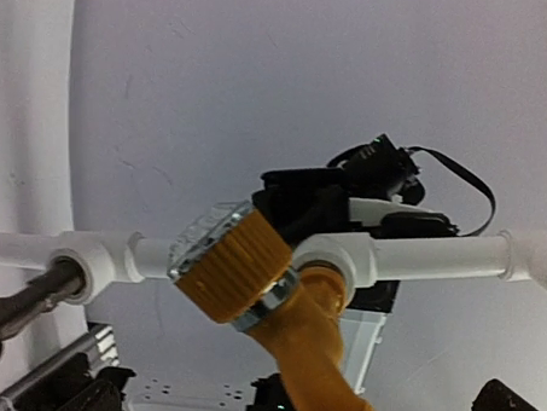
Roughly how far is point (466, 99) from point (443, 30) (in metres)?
0.125

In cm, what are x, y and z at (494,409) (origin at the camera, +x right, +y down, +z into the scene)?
(5.2, 4.9, 8.0)

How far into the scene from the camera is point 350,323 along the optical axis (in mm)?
410

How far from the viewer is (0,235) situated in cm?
27.3

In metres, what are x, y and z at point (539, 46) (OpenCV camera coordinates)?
(0.467, -0.281, 0.583)

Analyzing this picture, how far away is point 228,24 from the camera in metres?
0.659

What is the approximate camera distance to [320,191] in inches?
11.34

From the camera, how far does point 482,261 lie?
227 mm

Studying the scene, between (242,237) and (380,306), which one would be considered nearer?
(242,237)

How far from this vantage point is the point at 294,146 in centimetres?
66.7

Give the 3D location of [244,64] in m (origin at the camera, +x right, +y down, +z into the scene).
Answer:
(-0.051, -0.235, 0.663)

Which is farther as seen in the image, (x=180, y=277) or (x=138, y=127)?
(x=138, y=127)

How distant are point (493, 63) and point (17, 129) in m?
0.778

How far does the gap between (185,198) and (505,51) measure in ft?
2.016

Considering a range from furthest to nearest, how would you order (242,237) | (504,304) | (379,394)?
(379,394)
(504,304)
(242,237)

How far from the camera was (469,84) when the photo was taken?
0.613 metres

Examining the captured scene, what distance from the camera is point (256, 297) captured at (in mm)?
127

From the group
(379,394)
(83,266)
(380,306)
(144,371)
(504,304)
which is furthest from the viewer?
(144,371)

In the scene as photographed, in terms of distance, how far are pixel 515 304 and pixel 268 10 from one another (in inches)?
26.52

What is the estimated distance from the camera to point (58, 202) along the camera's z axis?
0.649m

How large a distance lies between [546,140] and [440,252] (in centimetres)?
54.4

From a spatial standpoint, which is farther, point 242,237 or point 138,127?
point 138,127

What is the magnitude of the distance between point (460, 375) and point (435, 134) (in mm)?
440
